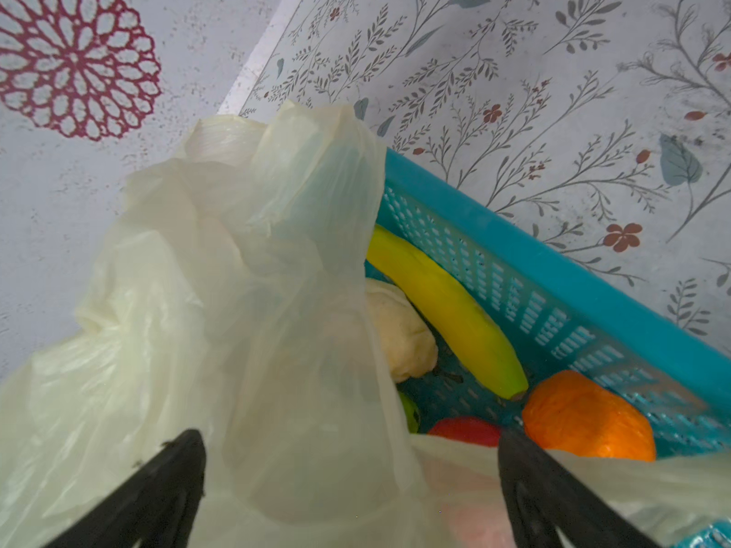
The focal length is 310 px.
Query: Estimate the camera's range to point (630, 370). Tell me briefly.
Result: Depth: 12.8 centimetres.
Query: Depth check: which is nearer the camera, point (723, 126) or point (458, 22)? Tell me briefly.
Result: Looks like point (723, 126).
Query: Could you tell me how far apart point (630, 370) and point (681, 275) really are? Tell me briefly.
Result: Roughly 9.1 centimetres.
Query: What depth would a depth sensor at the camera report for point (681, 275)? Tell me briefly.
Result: It's roughly 17.6 centimetres from the lens.
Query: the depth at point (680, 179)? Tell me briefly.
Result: Close to 18.2 centimetres.
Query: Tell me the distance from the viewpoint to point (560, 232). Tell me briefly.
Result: Depth: 21.0 centimetres.
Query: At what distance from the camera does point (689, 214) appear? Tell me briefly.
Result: I'd say 17.8 centimetres.
